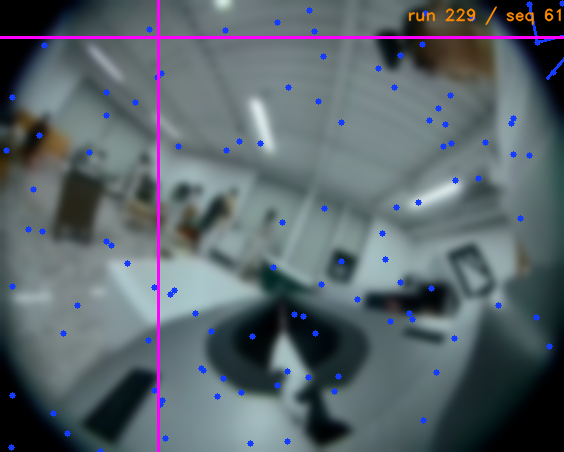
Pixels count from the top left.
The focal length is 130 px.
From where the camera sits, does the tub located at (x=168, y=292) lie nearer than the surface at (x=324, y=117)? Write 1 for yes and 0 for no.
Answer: 1
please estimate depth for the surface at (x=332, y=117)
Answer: approx. 1.43 meters
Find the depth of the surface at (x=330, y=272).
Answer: approx. 3.22 meters
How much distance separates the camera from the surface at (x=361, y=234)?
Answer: approx. 3.20 meters
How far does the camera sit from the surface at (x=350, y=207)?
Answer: approx. 3.34 meters
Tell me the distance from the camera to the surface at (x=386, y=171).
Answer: approx. 2.01 meters
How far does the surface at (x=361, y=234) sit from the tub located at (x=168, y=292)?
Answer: approx. 3.83 meters
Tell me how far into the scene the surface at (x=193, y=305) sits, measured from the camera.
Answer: approx. 0.84 meters
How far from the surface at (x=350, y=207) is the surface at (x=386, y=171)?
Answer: approx. 1.43 meters
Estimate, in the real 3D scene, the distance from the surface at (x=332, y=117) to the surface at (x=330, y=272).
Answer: approx. 3.25 meters
